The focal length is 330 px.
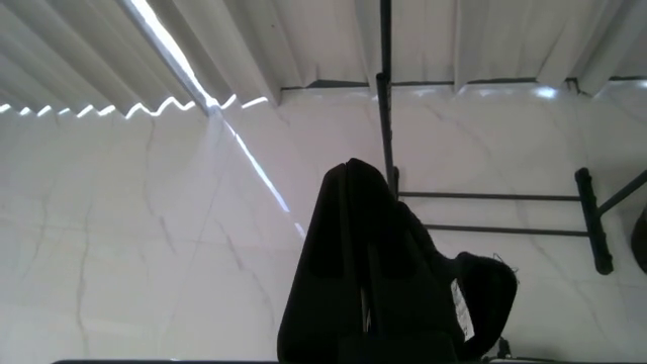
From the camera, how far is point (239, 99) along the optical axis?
179.0 centimetres

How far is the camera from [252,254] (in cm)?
141.5

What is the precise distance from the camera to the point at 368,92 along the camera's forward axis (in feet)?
5.610

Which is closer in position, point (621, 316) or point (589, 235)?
point (621, 316)

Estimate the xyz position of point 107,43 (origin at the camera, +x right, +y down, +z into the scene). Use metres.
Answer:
(-1.028, -0.672, 1.548)

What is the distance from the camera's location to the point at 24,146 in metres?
2.052

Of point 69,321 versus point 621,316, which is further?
point 69,321

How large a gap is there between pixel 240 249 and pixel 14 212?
1.399m

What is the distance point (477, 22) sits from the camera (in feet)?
4.411

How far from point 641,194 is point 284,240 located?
4.542 ft

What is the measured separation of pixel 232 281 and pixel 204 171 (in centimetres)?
61.1

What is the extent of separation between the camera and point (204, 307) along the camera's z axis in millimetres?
1331

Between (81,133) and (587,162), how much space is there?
8.776 feet

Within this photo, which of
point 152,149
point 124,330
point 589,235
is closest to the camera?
point 589,235

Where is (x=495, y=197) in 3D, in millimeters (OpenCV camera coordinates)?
(708, 57, 1322)

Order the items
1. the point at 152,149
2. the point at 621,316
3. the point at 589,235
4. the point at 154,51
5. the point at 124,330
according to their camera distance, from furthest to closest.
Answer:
1. the point at 152,149
2. the point at 154,51
3. the point at 124,330
4. the point at 589,235
5. the point at 621,316

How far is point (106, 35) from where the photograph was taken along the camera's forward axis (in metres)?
1.508

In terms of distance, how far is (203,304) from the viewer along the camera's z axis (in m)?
1.338

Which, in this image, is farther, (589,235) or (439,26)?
(439,26)

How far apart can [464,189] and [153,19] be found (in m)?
1.511

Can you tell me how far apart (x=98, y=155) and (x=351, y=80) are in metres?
1.515

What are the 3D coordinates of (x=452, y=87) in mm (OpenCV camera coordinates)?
(652, -481, 1623)

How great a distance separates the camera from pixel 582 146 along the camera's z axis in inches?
53.34
